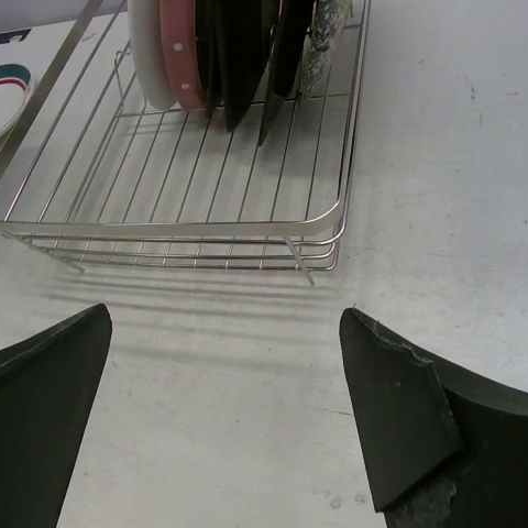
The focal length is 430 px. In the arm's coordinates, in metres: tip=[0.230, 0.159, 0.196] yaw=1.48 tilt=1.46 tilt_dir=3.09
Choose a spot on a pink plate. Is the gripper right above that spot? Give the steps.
Pink plate: at (179, 66)
Spot straight below the gripper: (315, 430)
Offset right in the picture ~ -0.074 m
Offset up in the picture ~ 0.285 m
Picture right, in the arm's axes = (cos(yaw), sin(yaw)) = (cos(1.48), sin(1.48)) = (0.091, 0.996)
Picture up, in the arm's axes = (-sin(yaw), cos(yaw)) = (-0.996, 0.091)
Move = offset right * picture right + offset up * picture up = -0.074 * (0.091, 0.996) + 0.285 * (-0.996, 0.091) = (-0.291, -0.048) m
Target = tip + move = (0.230, 0.159) + (-0.291, -0.048) = (-0.061, 0.111) m
Length of the move = sqrt((-0.291)**2 + (-0.048)**2) = 0.295 m
Lined up (within 0.02 m)? 0.295 >= 0.02, so no
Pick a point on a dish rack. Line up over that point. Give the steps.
Dish rack: at (121, 182)
Spot straight below the gripper: (315, 430)
Offset right in the picture ~ -0.193 m
Offset up in the picture ~ 0.277 m
Picture right, in the arm's axes = (cos(yaw), sin(yaw)) = (cos(1.48), sin(1.48)) = (0.091, 0.996)
Picture up, in the arm's axes = (-sin(yaw), cos(yaw)) = (-0.996, 0.091)
Move = offset right * picture right + offset up * picture up = -0.193 * (0.091, 0.996) + 0.277 * (-0.996, 0.091) = (-0.293, -0.167) m
Target = tip + move = (0.230, 0.159) + (-0.293, -0.167) = (-0.063, -0.008) m
Length of the move = sqrt((-0.293)**2 + (-0.167)**2) = 0.337 m
Lined up to begin with (within 0.02 m)? 0.337 >= 0.02, so no
